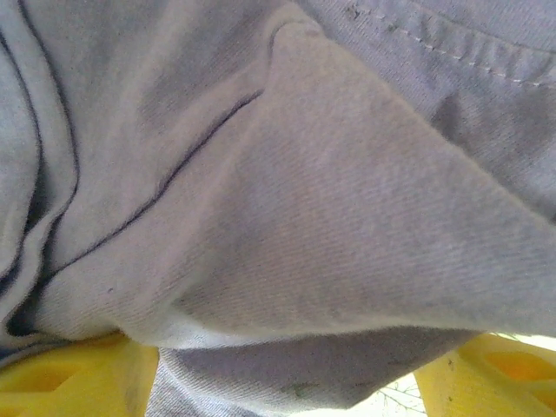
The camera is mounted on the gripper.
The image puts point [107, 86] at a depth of 8 cm.
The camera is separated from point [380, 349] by 8 cm.
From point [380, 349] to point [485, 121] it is 6 cm.
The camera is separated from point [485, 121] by 8 cm.
